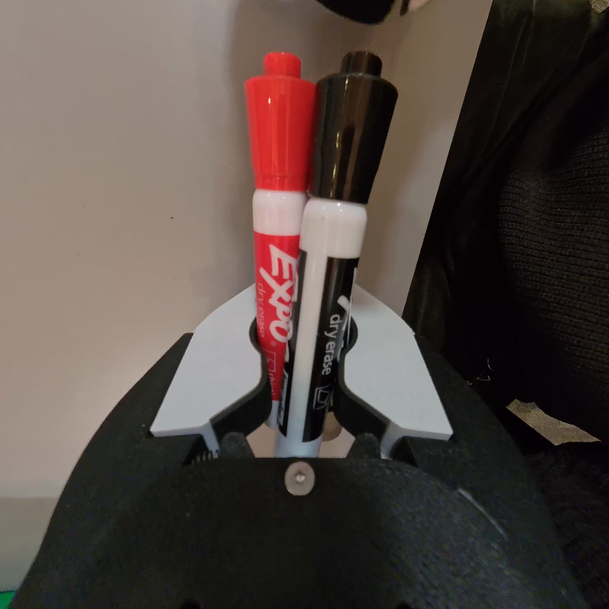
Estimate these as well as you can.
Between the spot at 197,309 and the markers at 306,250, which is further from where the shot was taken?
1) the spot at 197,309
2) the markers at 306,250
1) the spot at 197,309

